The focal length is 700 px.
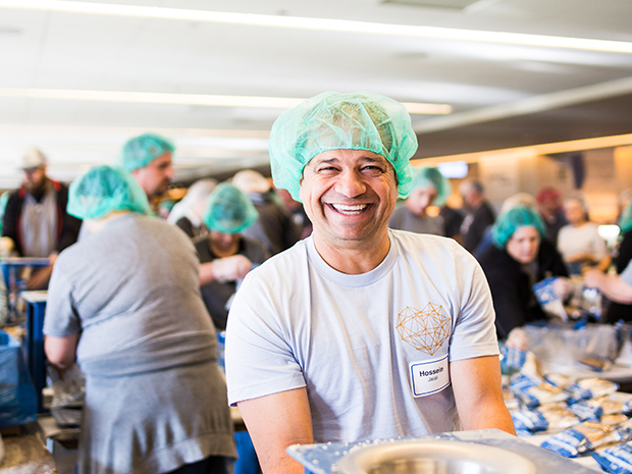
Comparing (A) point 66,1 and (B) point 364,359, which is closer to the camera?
(B) point 364,359

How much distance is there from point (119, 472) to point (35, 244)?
355 cm

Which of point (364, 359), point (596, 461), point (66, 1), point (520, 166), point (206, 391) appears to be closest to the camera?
point (364, 359)

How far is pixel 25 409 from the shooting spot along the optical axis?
2.49 meters

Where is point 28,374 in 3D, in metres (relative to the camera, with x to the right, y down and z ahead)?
(-1.01, 0.48, 2.51)

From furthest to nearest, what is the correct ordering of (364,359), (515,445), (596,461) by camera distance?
(596,461) → (364,359) → (515,445)

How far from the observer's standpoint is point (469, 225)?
791 cm

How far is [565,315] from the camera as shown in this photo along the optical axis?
3.53m

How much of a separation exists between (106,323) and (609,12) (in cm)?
482

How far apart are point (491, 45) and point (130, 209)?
16.1ft

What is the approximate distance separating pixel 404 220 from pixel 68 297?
2.97 meters

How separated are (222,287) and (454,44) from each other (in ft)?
13.6

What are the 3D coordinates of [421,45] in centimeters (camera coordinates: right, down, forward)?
(100, -181, 662)

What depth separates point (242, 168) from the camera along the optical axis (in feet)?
64.5

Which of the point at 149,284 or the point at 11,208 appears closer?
the point at 149,284

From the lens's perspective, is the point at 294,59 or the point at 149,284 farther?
the point at 294,59

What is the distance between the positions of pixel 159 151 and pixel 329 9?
2.91m

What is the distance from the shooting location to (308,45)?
6682mm

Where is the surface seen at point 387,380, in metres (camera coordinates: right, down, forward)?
(0.14, 0.28, 1.36)

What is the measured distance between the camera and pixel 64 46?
6.74 m

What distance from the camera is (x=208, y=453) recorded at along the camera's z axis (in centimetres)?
243

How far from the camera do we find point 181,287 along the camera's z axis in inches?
96.8

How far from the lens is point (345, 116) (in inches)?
55.1
